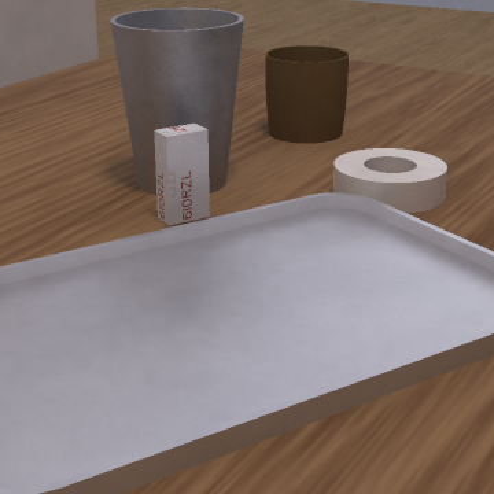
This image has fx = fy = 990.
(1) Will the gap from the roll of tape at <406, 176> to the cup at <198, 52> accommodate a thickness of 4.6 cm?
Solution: Yes
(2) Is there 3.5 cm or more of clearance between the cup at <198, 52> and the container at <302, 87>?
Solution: Yes
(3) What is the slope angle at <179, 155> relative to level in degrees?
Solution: 90
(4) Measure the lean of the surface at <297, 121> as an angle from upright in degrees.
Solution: 5
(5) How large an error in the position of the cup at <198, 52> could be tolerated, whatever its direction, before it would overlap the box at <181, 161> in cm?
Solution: 1.8
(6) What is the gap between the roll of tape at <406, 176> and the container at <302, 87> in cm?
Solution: 7.9
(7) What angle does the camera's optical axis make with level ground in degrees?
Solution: 23
